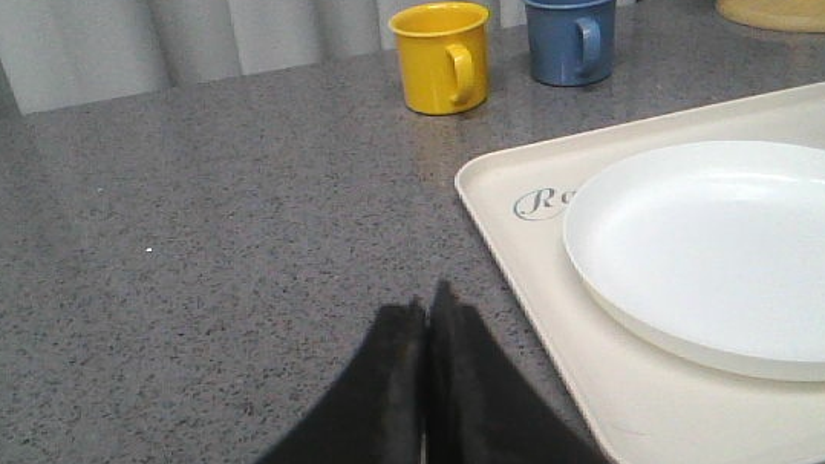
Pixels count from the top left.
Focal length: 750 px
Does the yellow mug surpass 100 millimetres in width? No
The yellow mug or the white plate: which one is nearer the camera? The white plate
